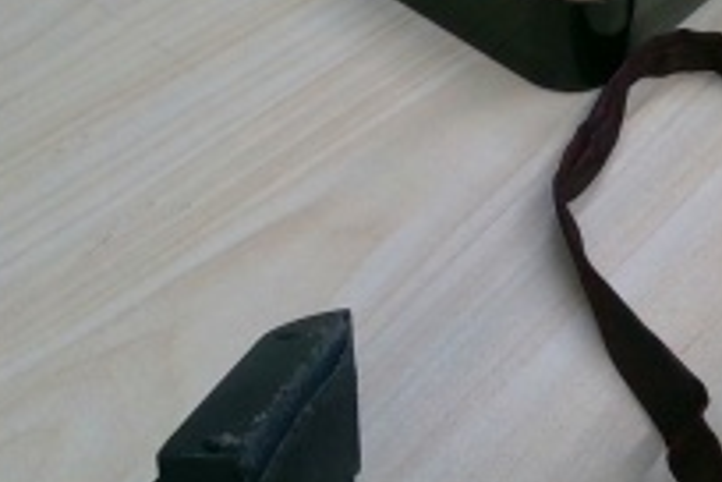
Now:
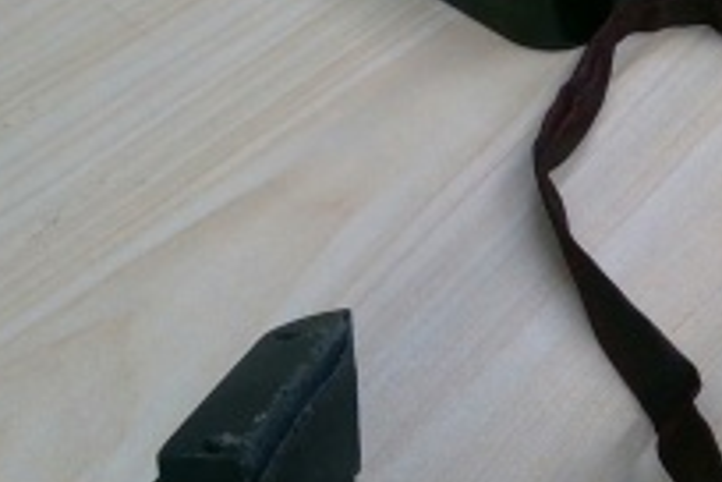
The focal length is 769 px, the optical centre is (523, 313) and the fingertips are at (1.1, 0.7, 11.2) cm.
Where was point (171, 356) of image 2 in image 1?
[213, 366]
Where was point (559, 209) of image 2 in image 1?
[576, 236]
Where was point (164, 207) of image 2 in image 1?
[208, 228]
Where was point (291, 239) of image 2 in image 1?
[326, 260]
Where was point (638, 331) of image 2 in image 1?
[649, 349]
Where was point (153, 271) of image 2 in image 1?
[197, 287]
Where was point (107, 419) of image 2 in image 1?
[154, 424]
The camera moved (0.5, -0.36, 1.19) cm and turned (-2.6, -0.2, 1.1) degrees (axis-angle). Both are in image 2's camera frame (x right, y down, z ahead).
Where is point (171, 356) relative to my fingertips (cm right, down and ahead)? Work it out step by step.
Match in image 1: (213, 366)
Lens distortion: small
Without the rotation = (213, 366) rotated by (2.6, 0.2, -1.1) degrees = (218, 337)
Parallax in x = 218 − 171 = 47 px
Pixels from centre = 218 − 523 = -305 px
Depth = (focal length × move right − pixels from centre × move ahead) ÷ parallax = (769 × 0.5 − (-305) × 1.19) ÷ 47 = (384.5 − (-362.95)) ÷ 47 = 747.45 ÷ 47 = 15.9 cm
Right of the camera = (x − centre x) × depth ÷ focal length = (171 − 523) × 15.9 ÷ 769 = -7.3 cm
Down from the camera = (y − centre y) × depth ÷ focal length = (356 − 313) × 15.9 ÷ 769 = 0.9 cm
From the fingertips = (right, down, depth) − fingertips = (-7.3, 0.9, 15.9) − (1.1, 0.7, 11.2) = (-8.4, 0.2, 4.7) cm
Would closing now pinch that exact spot? no
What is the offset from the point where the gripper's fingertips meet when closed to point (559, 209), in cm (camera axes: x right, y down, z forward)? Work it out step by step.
Match in image 1: (576, 236)
Lens distortion: small
Without the rotation = (576, 236) rotated by (2.6, 0.2, -1.1) degrees = (577, 200)
Parallax in x = 577 − 559 = 18 px
Pixels from centre = 577 − 523 = 54 px
Depth = (focal length × move right − pixels from centre × move ahead) ÷ parallax = (769 × 0.5 − 54 × 1.19) ÷ 18 = (384.5 − 64.26) ÷ 18 = 320.24 ÷ 18 = 17.8 cm
Right of the camera = (x − centre x) × depth ÷ focal length = (559 − 523) × 17.8 ÷ 769 = 0.8 cm
Down from the camera = (y − centre y) × depth ÷ focal length = (209 − 313) × 17.8 ÷ 769 = -2.4 cm
From the fingertips = (right, down, depth) − fingertips = (0.8, -2.4, 17.8) − (1.1, 0.7, 11.2) = (-0.3, -3.1, 6.6) cm
Would closing now pinch that exact spot? no
